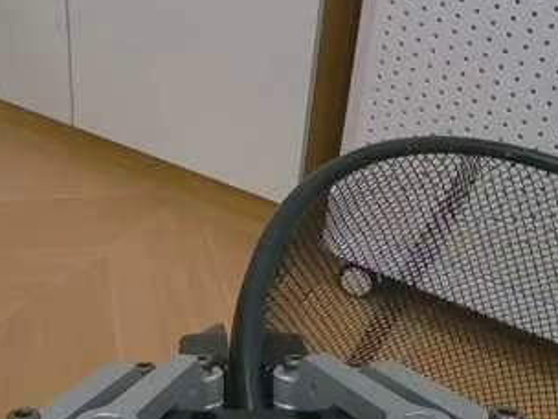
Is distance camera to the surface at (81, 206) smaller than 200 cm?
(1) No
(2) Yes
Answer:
(2) Yes
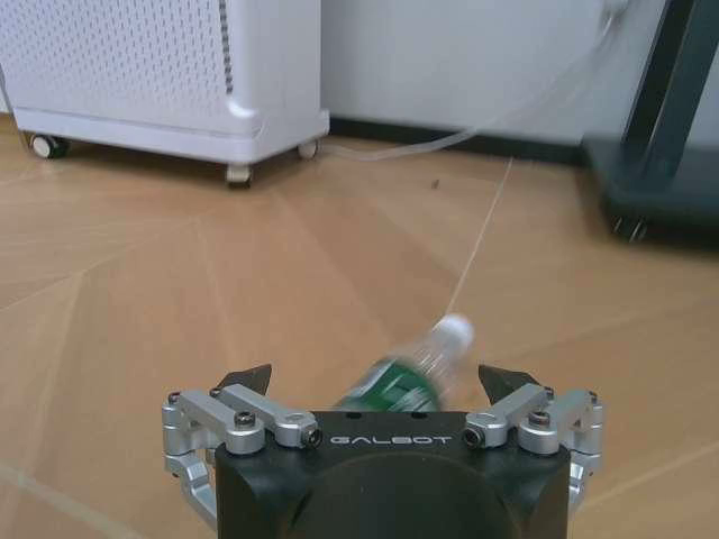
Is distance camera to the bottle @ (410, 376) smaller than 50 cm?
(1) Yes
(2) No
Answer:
(1) Yes
